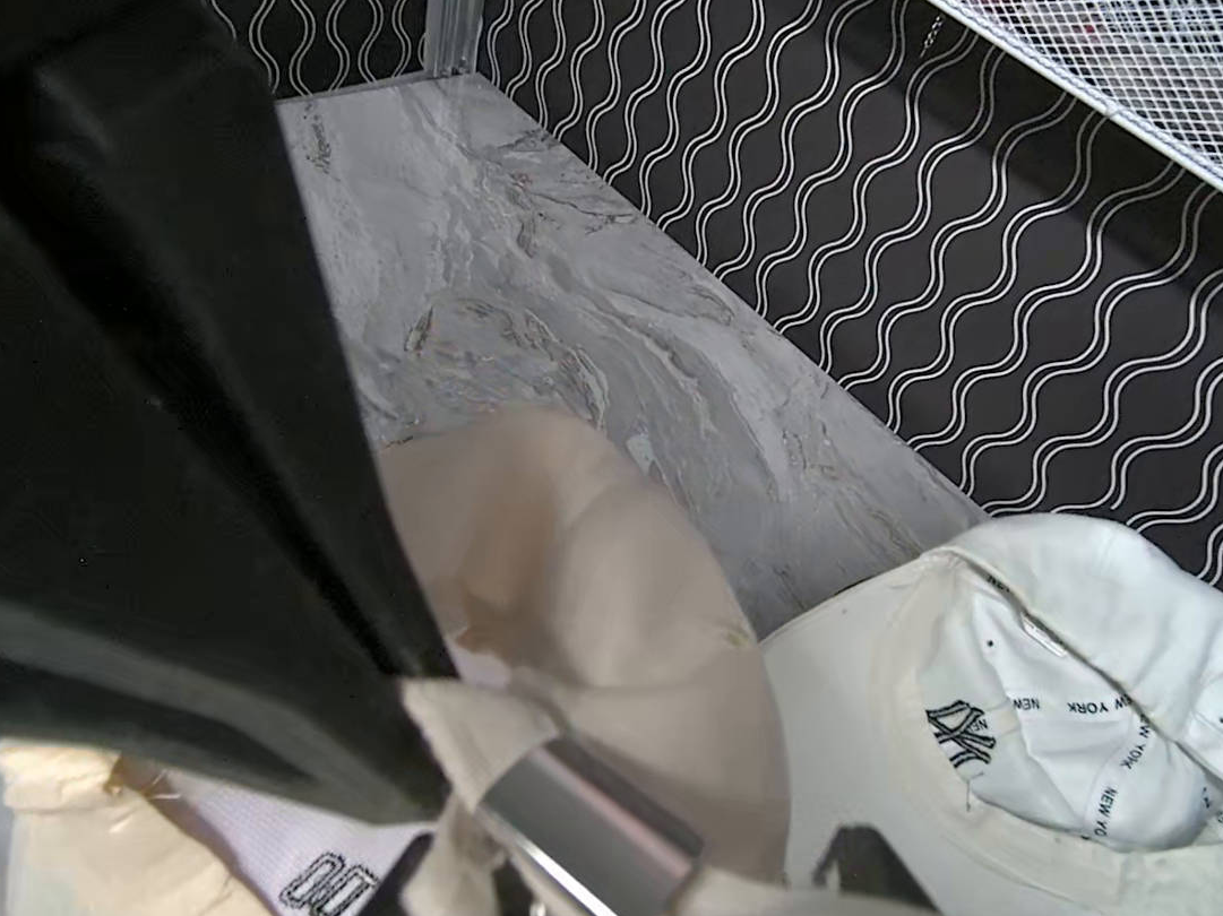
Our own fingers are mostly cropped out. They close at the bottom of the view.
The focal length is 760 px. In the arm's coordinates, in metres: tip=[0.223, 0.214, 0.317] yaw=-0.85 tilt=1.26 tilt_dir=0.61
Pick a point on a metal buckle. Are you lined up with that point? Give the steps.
Metal buckle: at (585, 838)
Going straight down, the gripper lands at: (656, 876)
Gap right in the image ≈ -0.015 m
Gap up in the image ≈ -0.003 m
Image right, in the arm's axes = (cos(yaw), sin(yaw)) = (cos(-0.85), sin(-0.85)) = (0.660, -0.751)
Image up, in the arm's axes = (-sin(yaw), cos(yaw)) = (0.751, 0.660)
Move = gap right × image right + gap up × image up = -0.015 × (0.660, -0.751) + (-0.003) × (0.751, 0.660) = (-0.012, 0.009) m
Target = tip + move = (0.223, 0.214) + (-0.012, 0.009) = (0.211, 0.223) m
Distance to move = √((-0.012)² + 0.009²) = 0.015 m
Lined up (within 0.02 m)? 0.015 < 0.02, so yes
